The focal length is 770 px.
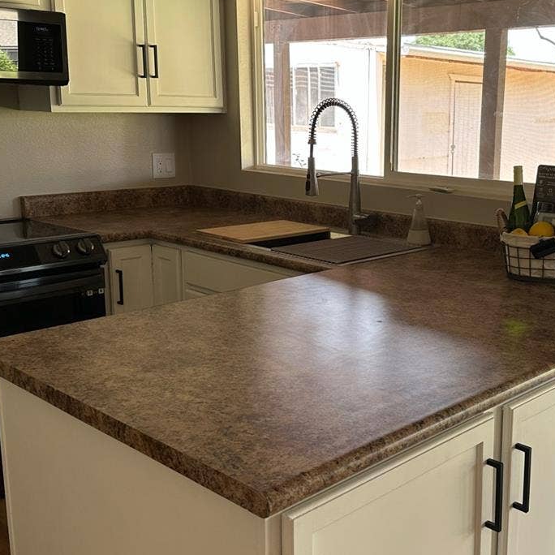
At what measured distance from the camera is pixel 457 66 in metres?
2.78

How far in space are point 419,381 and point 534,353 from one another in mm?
322

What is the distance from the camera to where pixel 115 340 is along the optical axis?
1.68 m

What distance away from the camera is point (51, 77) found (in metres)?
2.91

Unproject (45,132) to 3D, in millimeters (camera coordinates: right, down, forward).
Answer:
(-1016, -635, 3335)

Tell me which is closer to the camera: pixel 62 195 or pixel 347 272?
pixel 347 272

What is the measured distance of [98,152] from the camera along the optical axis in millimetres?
3540

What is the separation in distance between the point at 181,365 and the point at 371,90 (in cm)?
193

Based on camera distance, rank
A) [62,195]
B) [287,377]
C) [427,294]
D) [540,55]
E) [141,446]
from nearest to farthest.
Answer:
[141,446]
[287,377]
[427,294]
[540,55]
[62,195]

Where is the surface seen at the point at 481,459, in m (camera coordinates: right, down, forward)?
(0.38, 0.34, 1.44)

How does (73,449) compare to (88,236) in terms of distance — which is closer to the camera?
(73,449)

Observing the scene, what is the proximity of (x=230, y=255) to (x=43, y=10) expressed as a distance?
3.88 feet

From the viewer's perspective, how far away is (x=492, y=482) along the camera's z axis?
1.47 metres

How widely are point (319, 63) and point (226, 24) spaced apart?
0.55 metres

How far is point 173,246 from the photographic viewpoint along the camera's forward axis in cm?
305

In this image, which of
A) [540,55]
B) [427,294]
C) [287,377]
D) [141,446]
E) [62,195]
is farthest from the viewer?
[62,195]

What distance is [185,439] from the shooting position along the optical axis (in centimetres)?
118

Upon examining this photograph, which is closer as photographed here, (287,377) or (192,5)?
(287,377)

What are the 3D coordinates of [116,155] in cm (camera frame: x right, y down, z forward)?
(-76, -58, 362)

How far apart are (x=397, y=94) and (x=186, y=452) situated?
2182 mm

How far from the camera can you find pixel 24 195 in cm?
330

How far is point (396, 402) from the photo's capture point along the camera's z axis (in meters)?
1.32

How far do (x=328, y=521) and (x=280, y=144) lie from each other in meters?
2.63
